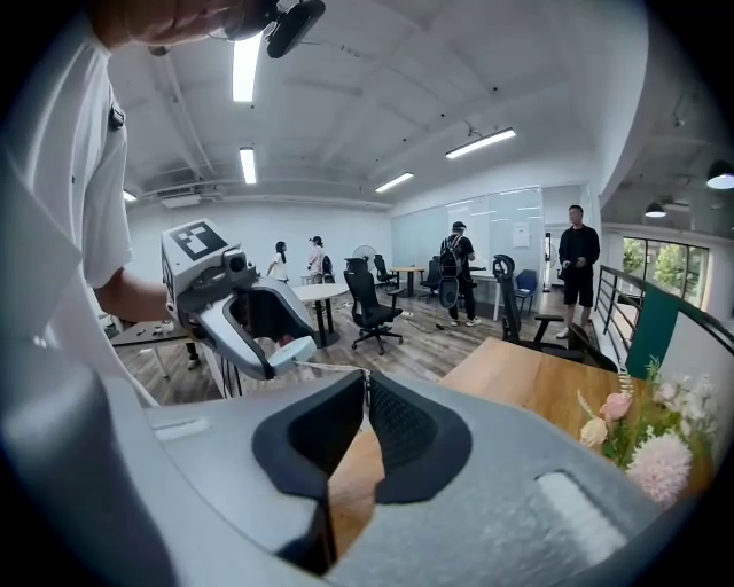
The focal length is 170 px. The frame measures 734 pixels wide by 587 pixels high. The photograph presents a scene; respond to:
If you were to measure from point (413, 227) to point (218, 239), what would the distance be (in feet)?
17.099

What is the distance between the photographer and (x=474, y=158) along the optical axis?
9.554 ft

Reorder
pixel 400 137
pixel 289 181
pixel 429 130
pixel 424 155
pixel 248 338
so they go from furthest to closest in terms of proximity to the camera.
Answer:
pixel 289 181
pixel 424 155
pixel 400 137
pixel 429 130
pixel 248 338

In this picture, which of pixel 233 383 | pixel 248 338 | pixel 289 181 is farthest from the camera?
pixel 289 181

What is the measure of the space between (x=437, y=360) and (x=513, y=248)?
9.025ft

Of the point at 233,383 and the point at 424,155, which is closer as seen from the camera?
the point at 233,383

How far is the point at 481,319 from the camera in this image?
2.625 meters

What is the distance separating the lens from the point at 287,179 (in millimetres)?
3561

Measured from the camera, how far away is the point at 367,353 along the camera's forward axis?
2006 millimetres

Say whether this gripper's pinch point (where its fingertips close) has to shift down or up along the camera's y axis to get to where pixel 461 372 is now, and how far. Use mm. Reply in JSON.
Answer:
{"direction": "down", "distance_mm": 250}

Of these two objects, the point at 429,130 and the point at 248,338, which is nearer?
the point at 248,338

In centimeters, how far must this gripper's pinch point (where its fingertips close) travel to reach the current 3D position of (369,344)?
223.5

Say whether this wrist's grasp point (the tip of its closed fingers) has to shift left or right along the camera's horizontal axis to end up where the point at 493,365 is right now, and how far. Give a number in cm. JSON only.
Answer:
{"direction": "right", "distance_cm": 47.8}

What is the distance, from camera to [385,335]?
2.231 metres

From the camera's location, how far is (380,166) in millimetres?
4128

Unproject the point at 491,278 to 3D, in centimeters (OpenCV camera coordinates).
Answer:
(203.7, -14.5, 249.2)

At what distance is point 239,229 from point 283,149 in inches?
85.04

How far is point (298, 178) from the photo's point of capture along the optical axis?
3.679 m

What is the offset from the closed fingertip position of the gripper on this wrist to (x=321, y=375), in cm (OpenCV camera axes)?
(-46.1, 86.0, 153.5)

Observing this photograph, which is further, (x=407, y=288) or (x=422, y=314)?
(x=407, y=288)

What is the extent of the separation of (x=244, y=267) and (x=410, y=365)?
1865 mm

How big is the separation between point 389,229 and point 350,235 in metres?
1.473

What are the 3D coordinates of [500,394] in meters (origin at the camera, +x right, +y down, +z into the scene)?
(0.401, 0.326, 0.395)

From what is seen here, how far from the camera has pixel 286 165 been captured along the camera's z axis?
358.9 centimetres

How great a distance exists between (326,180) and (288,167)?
1060mm

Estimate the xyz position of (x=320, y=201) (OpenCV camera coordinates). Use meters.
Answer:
(-1.244, -2.290, 4.279)

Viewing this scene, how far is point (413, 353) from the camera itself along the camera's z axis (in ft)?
6.346
